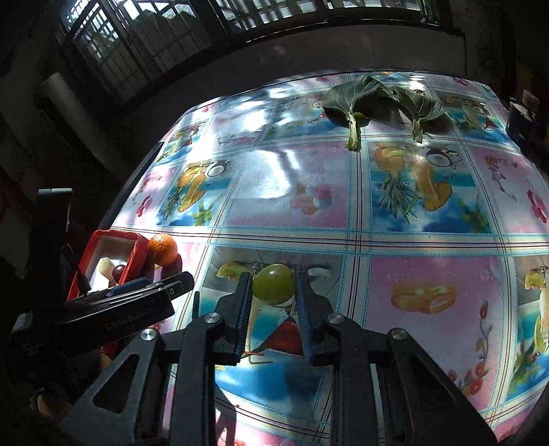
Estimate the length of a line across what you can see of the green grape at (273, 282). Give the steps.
True size ≈ 2.4 cm
Opposite edges: (273, 264), (273, 305)
Size in pixels = 305 - 264 = 41 px
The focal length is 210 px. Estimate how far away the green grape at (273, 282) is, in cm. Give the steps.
Depth = focal length * true size / size in pixels = 210 * 2.4 / 41 = 12.3 cm
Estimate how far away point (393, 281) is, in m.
0.132
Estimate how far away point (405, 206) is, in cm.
15.9
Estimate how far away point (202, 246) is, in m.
0.217
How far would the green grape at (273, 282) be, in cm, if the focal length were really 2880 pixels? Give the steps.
Depth = focal length * true size / size in pixels = 2880 * 2.4 / 41 = 168.6 cm
